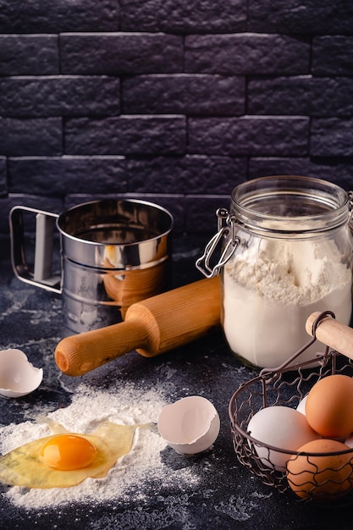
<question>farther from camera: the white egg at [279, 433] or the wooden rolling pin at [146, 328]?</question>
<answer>The farther one is the wooden rolling pin.</answer>
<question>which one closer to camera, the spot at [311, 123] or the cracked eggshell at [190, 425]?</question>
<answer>The cracked eggshell at [190, 425] is closest.</answer>
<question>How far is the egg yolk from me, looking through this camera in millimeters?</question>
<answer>The egg yolk sits about 894 mm away.</answer>
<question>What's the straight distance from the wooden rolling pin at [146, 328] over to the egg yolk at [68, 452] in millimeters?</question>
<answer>Roughly 174 mm.</answer>
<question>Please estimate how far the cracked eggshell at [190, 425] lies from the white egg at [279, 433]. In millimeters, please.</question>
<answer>My estimate is 98 mm.</answer>
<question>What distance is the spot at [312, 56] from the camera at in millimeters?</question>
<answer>Close to 1164 mm.</answer>
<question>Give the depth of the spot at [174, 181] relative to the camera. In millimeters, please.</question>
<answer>Somewhere near 1247 mm.</answer>
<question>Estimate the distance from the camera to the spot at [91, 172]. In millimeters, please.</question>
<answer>Close to 1248 mm.</answer>
